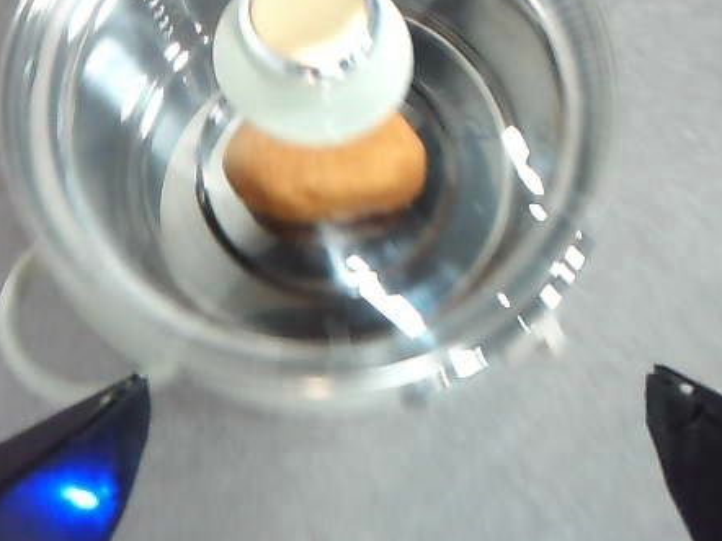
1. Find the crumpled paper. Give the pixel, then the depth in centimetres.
Crumpled paper not visible
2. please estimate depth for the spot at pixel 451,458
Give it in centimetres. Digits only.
40.6
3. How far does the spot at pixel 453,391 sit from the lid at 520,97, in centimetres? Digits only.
16.5
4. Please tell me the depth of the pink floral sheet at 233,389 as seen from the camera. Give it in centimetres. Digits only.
Not in this picture
